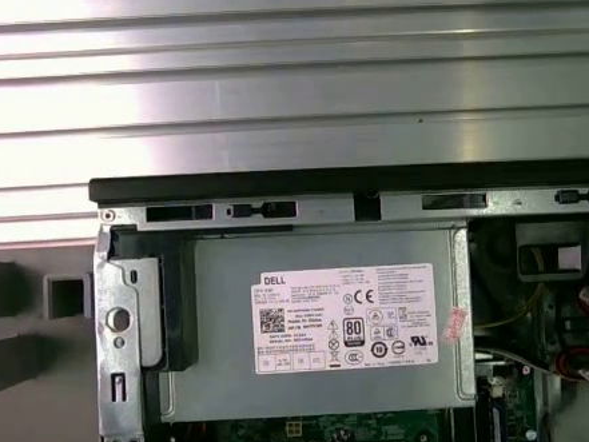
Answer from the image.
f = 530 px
Question: How far does the camera sit from the point at (550, 7)?
Answer: 40 cm

Question: Find the depth of the point at (175, 233).
Answer: 21 cm

Question: Tell me the distance from the viewpoint to the point at (305, 43).
Answer: 40 cm

Question: Give me the range from the camera to the point at (409, 194).
Answer: 22 cm

Question: Which lies at a shorter distance from the camera: the point at (473, 219) or the point at (449, 95)?
Answer: The point at (473, 219)

Question: Report the depth value at the point at (130, 273).
Answer: 21 cm

